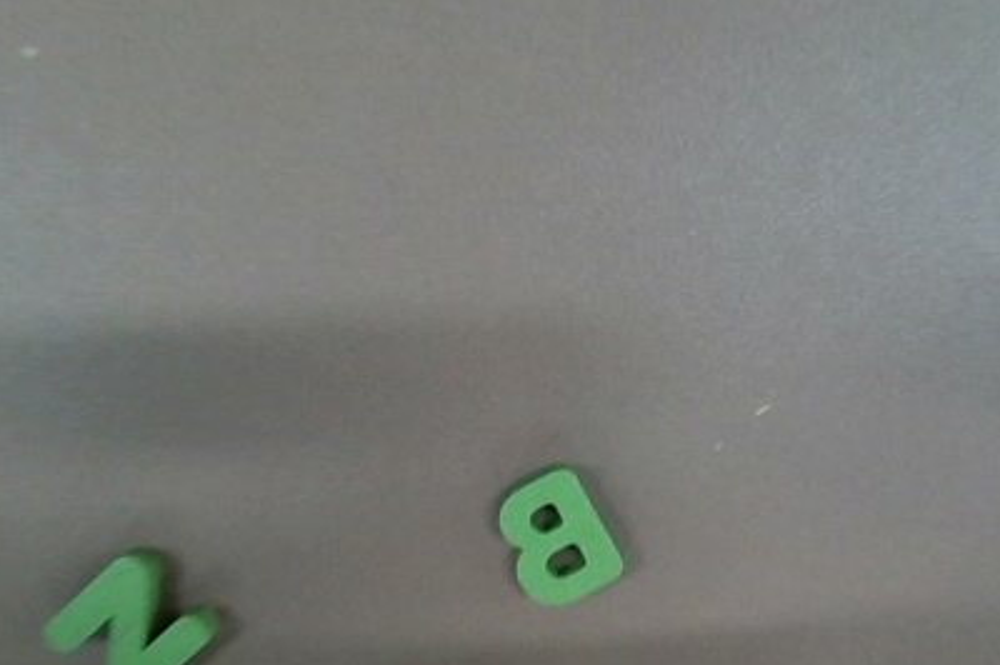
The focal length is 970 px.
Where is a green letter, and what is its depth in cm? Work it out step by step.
Pixel: (551, 523)
Edge pixels: (525, 486), (584, 594)
Size in pixels = √((584 − 525)² + (594 − 486)²) = 123 px
True size ≈ 3.1 cm
Depth = focal length × true size / size in pixels = 970 × 3.1 / 123 = 24.4 cm
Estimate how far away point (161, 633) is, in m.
0.24
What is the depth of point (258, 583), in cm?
24.4
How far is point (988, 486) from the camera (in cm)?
24.6
